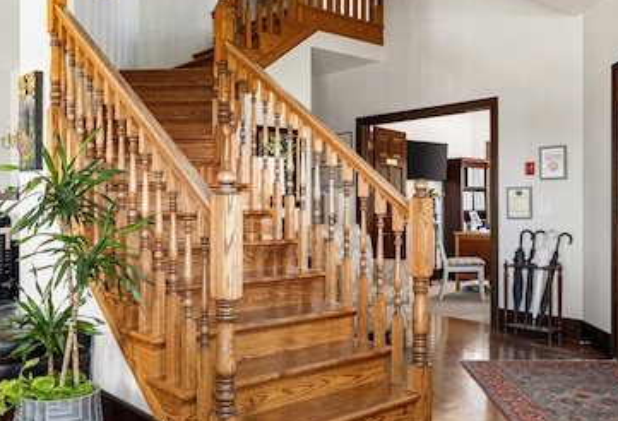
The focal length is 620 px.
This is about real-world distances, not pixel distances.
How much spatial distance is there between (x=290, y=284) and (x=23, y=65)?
2161 millimetres

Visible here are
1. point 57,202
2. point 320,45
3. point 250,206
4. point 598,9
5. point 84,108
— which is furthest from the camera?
point 320,45

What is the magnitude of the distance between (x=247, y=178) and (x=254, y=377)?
1673 millimetres

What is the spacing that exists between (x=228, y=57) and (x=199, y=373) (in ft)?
7.95

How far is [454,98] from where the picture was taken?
6.10 meters

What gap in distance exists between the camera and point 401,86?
21.3ft

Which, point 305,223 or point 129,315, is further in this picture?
point 305,223

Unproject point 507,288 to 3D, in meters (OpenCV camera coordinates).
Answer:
(1.80, 0.71, 5.75)

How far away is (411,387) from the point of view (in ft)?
10.2

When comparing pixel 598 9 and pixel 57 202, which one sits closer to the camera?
pixel 57 202

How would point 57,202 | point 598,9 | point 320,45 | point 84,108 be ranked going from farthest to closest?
point 320,45
point 598,9
point 84,108
point 57,202

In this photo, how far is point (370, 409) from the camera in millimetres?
2855

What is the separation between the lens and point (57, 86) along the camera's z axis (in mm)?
3456

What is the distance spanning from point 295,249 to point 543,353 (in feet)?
7.29

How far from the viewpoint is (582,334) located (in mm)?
5210

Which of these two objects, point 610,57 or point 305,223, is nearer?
point 305,223

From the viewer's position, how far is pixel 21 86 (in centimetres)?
377

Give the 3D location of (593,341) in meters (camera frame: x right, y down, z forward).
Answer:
(2.26, 1.05, 5.07)

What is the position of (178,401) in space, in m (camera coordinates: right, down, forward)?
(-0.54, 0.79, 2.55)

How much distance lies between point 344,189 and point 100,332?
1439mm

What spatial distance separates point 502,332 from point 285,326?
10.1ft

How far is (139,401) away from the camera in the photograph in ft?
9.29

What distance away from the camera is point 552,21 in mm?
5393
